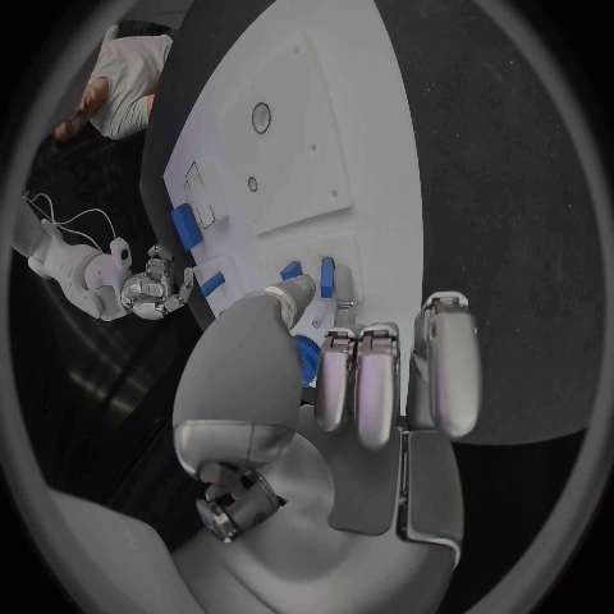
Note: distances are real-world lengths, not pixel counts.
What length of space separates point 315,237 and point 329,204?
28mm

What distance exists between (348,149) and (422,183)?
0.177 feet

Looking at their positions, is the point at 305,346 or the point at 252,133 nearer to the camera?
the point at 252,133

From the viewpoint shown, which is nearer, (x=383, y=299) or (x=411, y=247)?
(x=411, y=247)

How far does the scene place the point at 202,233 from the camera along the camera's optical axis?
24.2 centimetres

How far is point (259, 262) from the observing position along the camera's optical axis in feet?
0.634

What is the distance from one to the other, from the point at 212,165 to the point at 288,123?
0.120 meters

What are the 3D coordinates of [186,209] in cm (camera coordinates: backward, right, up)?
(-21.3, -19.1, 12.2)

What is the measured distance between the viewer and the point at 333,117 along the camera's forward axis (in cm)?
9.0

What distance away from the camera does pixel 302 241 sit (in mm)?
150

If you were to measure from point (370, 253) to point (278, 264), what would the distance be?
0.308 feet

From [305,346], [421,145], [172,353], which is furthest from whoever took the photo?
[172,353]

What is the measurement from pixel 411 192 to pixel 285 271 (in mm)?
113

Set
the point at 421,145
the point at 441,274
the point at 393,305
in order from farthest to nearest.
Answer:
the point at 393,305
the point at 441,274
the point at 421,145

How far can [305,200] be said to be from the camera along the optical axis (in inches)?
5.01

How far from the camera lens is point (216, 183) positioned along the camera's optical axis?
0.561ft

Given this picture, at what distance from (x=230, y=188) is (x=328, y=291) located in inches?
5.77

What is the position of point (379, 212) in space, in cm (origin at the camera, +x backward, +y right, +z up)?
(-11.1, 5.0, 5.4)

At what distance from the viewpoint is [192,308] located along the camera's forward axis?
483 millimetres

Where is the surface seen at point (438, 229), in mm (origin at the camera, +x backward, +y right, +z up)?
(-98, 92, 44)

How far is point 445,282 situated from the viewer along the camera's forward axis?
11.1cm

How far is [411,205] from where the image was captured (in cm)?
9.7

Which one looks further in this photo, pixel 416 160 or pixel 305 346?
pixel 305 346
